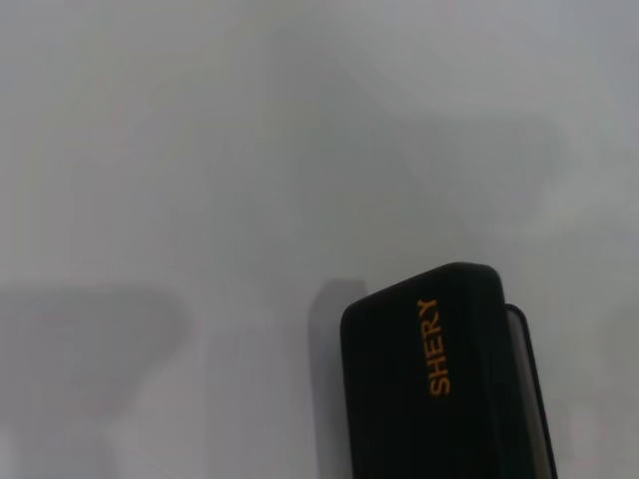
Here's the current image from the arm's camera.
Estimate how far from the lens the point at column 566, row 333 is.
Answer: 27.3cm
Tell me the distance between the camera and the point at column 595, row 231.
Answer: 29.4cm
Work out how far the point at column 22, row 322 is from the camera's viewpoint.
Answer: 24.0cm
